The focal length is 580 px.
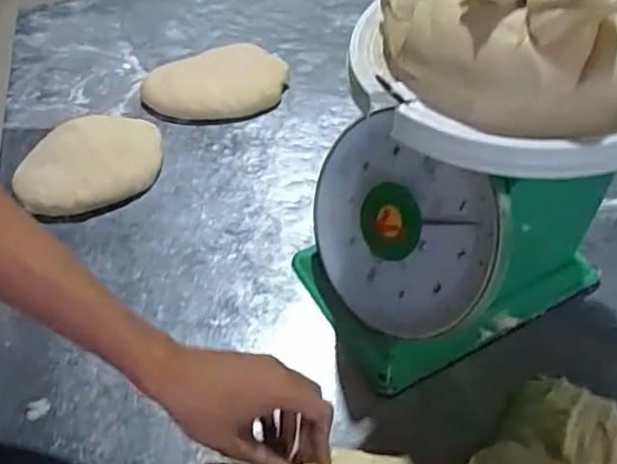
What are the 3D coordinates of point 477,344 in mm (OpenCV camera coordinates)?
(158, 104, 595)

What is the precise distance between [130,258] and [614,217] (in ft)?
1.753

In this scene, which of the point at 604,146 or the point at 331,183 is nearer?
the point at 604,146

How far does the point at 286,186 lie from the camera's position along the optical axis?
0.712 m

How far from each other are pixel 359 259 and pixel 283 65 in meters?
0.355

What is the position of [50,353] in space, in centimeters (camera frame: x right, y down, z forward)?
(-26.5, 12.4, 58.2)

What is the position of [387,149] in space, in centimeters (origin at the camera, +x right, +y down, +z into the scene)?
(7.0, -7.7, 53.9)

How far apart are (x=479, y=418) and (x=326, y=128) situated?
1.251ft

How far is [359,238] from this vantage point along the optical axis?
1.886 ft

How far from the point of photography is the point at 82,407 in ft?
1.822

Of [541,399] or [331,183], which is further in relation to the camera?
[331,183]

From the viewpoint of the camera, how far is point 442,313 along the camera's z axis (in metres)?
0.497

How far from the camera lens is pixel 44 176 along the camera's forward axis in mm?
674

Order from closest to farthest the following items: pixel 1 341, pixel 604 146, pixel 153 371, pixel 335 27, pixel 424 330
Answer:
pixel 604 146 → pixel 153 371 → pixel 424 330 → pixel 1 341 → pixel 335 27

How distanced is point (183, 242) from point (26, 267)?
0.280 meters

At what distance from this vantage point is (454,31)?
1.228ft

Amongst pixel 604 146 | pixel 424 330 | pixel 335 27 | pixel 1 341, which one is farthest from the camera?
pixel 335 27

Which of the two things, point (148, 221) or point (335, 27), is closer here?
point (148, 221)

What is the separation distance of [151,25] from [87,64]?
0.415 ft

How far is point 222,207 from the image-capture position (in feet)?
2.263

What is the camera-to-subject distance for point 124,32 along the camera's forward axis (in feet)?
2.838

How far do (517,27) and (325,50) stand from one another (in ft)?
1.713

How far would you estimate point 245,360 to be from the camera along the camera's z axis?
1.445ft
